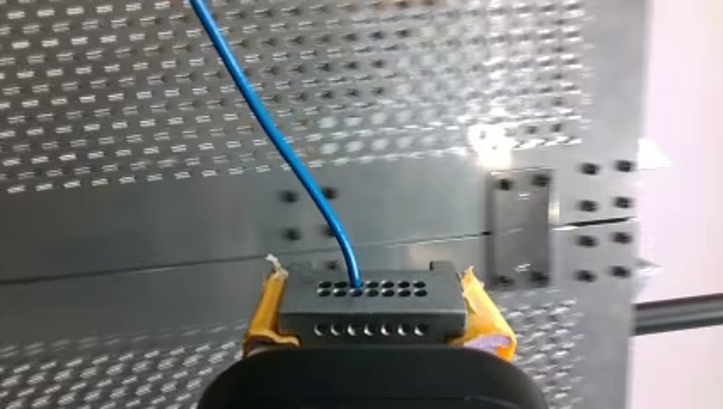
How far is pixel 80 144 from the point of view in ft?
1.241

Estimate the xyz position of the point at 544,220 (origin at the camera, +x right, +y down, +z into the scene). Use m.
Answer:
(0.147, 0.001, 0.418)

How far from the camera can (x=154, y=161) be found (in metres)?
0.385

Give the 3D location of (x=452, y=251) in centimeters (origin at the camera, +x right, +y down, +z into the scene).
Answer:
(7.3, 2.7, 42.0)

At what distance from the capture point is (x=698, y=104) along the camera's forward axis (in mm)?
434

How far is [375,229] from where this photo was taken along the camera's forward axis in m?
0.411

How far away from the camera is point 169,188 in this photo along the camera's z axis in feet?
1.279

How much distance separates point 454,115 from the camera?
39.9 centimetres

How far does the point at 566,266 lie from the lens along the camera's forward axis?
16.99 inches

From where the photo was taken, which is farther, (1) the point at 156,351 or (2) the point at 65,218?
(1) the point at 156,351

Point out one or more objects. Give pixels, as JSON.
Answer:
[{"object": "blue cable", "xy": [273, 135]}, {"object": "grey perforated connector", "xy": [375, 316]}]

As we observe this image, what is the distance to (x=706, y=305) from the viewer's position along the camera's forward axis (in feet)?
1.608

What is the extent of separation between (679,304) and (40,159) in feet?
1.850

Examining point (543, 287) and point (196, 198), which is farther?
point (543, 287)

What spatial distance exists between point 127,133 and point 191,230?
0.085 meters

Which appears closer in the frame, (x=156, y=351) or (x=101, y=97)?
(x=101, y=97)

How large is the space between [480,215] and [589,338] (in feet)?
0.491

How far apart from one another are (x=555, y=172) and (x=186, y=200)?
0.291 metres
